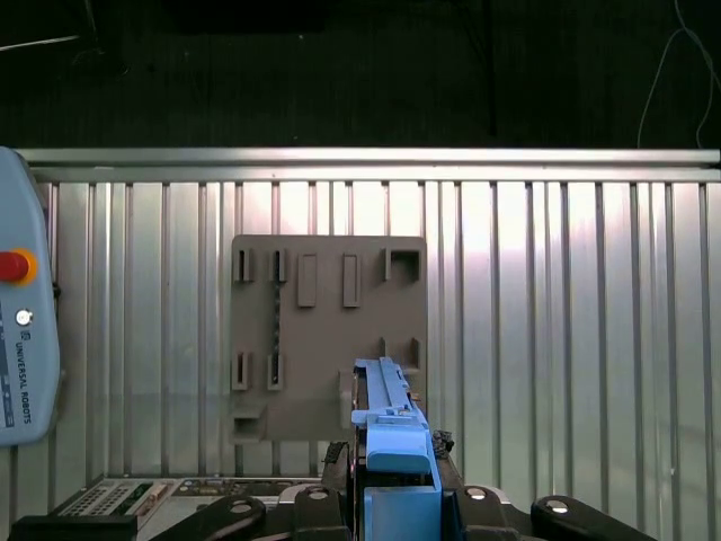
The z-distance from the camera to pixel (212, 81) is 1287 millimetres.
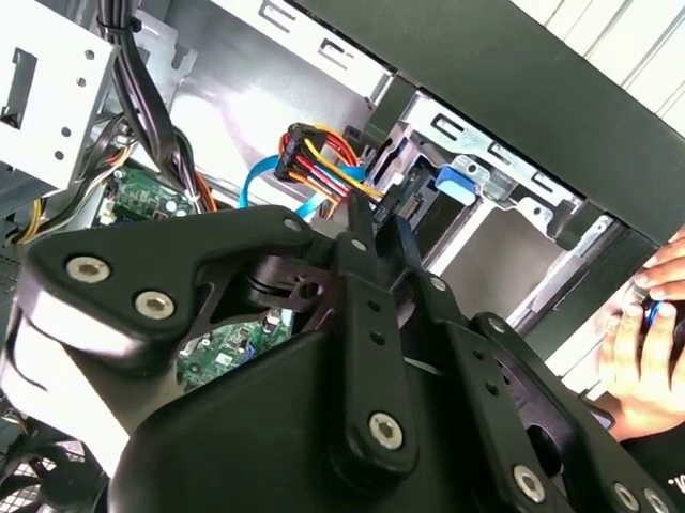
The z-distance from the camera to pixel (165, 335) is 65 millimetres.
